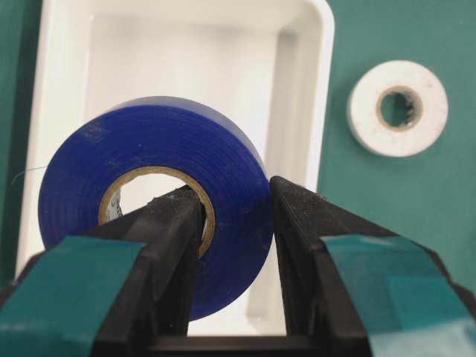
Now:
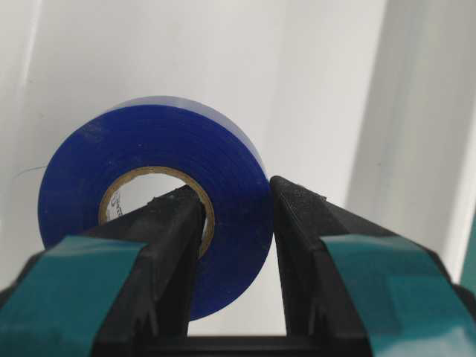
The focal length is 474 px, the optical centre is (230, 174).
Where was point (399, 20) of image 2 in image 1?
[281, 86]
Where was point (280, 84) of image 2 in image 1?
hidden
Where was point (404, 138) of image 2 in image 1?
[288, 151]
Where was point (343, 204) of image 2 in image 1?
hidden
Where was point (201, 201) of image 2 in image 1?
moved
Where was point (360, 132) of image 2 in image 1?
[265, 149]
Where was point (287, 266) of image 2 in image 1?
on the gripper
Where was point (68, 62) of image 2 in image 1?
hidden
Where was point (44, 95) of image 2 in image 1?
hidden
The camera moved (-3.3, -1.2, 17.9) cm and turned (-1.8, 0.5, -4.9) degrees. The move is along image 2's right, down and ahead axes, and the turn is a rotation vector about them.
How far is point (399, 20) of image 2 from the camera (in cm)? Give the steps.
Match in image 1: (281, 86)
Lens distortion: small
Corrected for the turn = (281, 86) rotated by (1.8, -0.5, 4.9) degrees = (285, 75)
Shift in x = 285 - 399 = -114 px
Pixels from centre = 285 - 230 = 55 px
Depth = (focal length × move right - pixels from centre × move ahead) / shift = (474 × (-3.3) - 55 × 17.9) / (-114) = (-1564.2 - 984.5) / (-114) = -2548.7 / (-114) = 22.4 cm
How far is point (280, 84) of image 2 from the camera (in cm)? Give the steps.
Match in image 1: hidden, so can't triangulate
Depth by eye ≈ 22.3 cm
